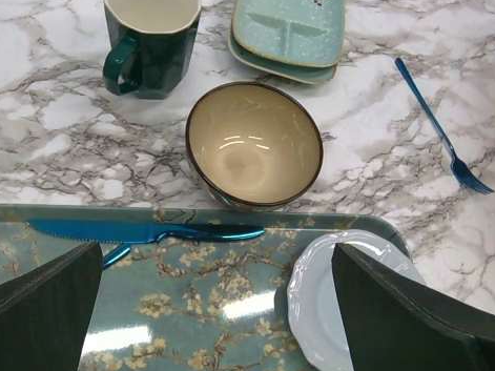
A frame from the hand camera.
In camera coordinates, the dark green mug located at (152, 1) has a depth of 0.362 m.
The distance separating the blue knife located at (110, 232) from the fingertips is 0.249 m.
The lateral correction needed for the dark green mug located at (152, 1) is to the left.
